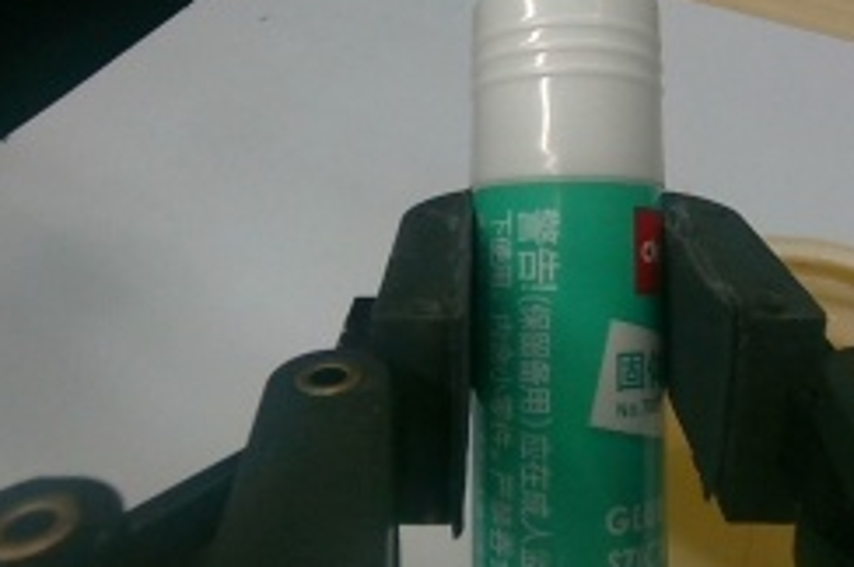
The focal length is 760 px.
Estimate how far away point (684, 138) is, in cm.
31.2
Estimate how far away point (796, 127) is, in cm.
30.5
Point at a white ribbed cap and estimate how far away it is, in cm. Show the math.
Position in the image: (565, 29)
Endpoints: (474, 80), (659, 80)
Size in pixels = 659 − 474 = 185 px
Real size ≈ 2.0 cm
Depth = focal length × real size ÷ size in pixels = 760 × 2.0 ÷ 185 = 8.2 cm
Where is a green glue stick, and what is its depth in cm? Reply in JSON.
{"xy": [568, 162], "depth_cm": 7.8}
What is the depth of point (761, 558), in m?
0.204
